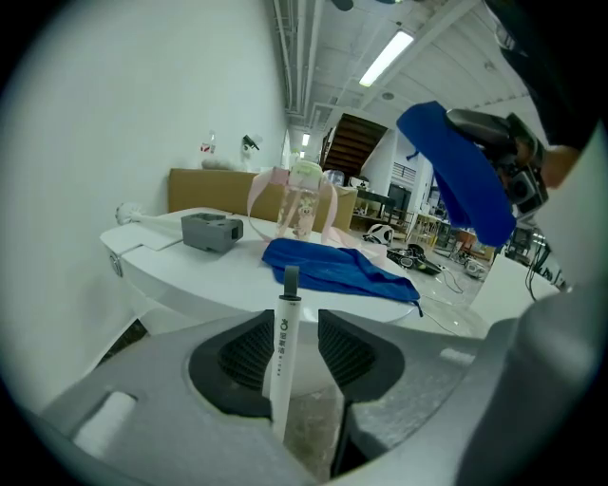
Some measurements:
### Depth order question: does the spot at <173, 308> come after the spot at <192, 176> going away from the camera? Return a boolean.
False

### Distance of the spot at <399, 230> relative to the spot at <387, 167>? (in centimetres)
158 centimeters

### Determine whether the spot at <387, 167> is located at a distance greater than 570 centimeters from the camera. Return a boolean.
False

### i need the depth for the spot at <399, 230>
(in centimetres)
318 centimeters

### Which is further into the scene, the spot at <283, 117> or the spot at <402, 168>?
The spot at <402, 168>

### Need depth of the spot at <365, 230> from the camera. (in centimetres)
318 centimeters

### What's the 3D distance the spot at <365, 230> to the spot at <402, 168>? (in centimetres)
248 centimeters

